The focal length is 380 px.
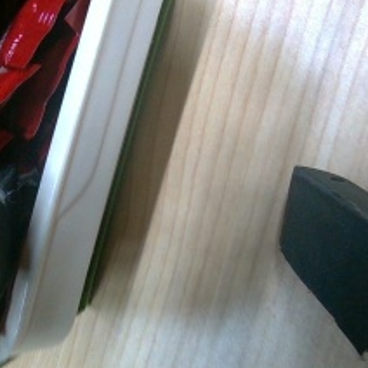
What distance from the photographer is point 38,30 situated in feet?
0.27

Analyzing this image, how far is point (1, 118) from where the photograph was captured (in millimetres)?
81

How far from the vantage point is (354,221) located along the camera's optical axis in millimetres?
76

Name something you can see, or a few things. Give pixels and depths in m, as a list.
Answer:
- table (287, 73): 0.126 m

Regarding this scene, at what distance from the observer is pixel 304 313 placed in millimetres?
114

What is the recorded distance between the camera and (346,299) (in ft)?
0.26

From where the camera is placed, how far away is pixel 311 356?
112 mm

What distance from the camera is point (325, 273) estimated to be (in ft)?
0.28

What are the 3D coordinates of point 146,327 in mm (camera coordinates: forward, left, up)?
(142, 14, -54)

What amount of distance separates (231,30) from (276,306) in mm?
94

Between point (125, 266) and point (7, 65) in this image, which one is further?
point (125, 266)

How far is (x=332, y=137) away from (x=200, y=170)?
0.04 metres

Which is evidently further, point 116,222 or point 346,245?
point 116,222

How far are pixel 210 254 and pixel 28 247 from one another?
2.57 inches

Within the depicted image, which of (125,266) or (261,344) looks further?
(125,266)

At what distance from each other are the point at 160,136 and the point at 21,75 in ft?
0.25

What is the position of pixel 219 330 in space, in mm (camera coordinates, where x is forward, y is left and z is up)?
(127, -11, -48)

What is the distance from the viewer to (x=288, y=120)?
124 mm
